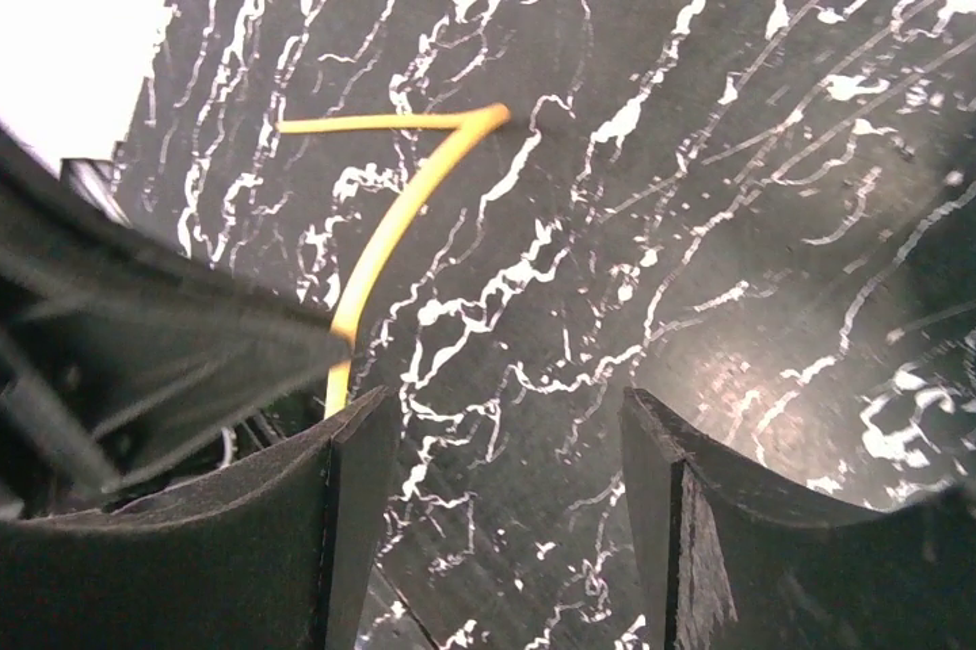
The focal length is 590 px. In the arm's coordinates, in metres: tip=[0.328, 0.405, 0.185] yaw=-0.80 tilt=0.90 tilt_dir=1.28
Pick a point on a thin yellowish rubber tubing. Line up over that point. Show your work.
Thin yellowish rubber tubing: at (473, 122)
Going straight down, the gripper lands at: (691, 333)
Gap right in the image ≈ -0.120 m
Gap up in the image ≈ 0.113 m
Image right, in the arm's axes = (cos(yaw), sin(yaw)) = (cos(-0.80), sin(-0.80)) = (0.697, -0.717)
Image up, in the arm's axes = (-sin(yaw), cos(yaw)) = (0.717, 0.697)
Move = gap right × image right + gap up × image up = -0.120 × (0.697, -0.717) + 0.113 × (0.717, 0.697) = (-0.003, 0.165) m
New position = tip + move = (0.328, 0.405) + (-0.003, 0.165) = (0.325, 0.570) m
Distance to move = √((-0.003)² + 0.165²) = 0.165 m
Lined up already (within 0.02 m)? 0.165 ≥ 0.02, so no
